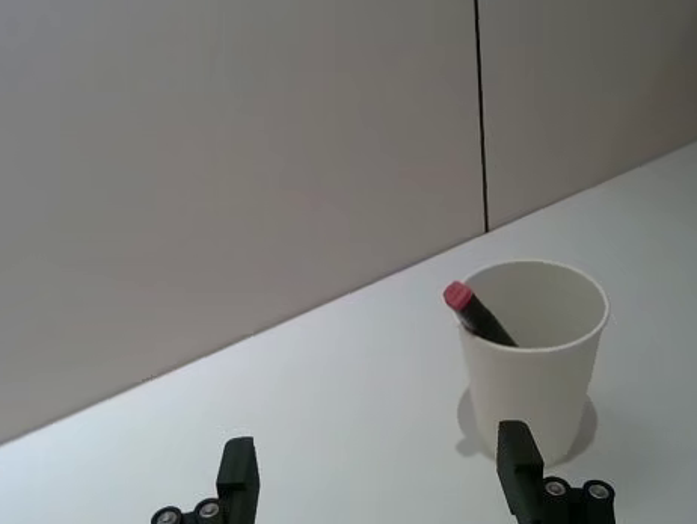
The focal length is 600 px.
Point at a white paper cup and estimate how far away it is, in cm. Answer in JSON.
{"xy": [549, 305], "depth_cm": 37.8}
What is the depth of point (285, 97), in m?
0.47
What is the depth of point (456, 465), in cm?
38.5
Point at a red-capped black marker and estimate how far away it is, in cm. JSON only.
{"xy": [475, 314], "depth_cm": 31.5}
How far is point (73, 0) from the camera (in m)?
0.37
